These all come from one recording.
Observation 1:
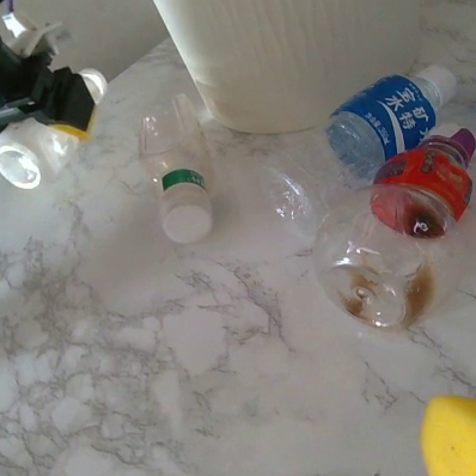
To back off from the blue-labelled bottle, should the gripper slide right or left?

left

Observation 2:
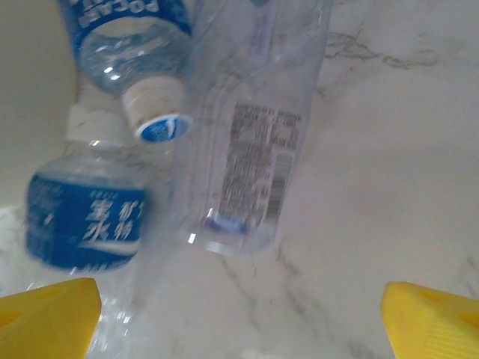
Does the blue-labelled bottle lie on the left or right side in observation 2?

left

